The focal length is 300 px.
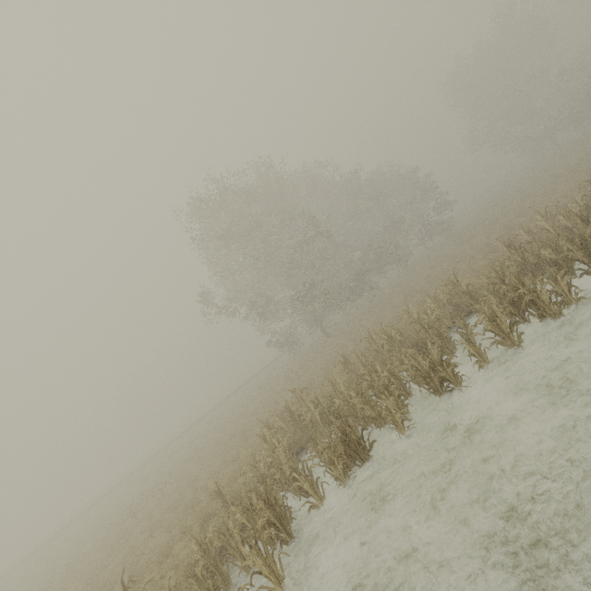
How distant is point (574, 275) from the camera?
8.70 m

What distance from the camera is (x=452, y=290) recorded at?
12664mm

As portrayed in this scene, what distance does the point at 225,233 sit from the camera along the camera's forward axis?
2125 centimetres

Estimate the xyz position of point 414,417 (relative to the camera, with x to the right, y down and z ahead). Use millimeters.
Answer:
(3614, 3727, 9000)

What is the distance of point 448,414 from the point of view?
816 centimetres

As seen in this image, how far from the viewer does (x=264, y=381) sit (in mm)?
30109

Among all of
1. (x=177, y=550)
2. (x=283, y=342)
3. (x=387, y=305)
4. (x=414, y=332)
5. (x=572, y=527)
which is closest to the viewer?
(x=572, y=527)

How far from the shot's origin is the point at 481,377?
8539 mm

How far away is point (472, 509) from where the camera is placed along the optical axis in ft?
18.1

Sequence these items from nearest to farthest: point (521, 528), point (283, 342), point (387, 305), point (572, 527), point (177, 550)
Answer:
point (572, 527), point (521, 528), point (177, 550), point (387, 305), point (283, 342)

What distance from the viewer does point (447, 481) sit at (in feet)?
21.1

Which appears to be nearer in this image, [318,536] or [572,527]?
[572,527]

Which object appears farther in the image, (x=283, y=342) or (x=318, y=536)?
(x=283, y=342)

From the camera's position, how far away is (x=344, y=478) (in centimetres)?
780

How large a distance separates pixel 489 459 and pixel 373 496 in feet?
9.54

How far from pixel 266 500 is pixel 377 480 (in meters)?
2.92

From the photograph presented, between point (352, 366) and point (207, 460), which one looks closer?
point (352, 366)

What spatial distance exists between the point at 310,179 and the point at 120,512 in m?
32.0

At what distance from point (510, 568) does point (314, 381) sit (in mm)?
13453
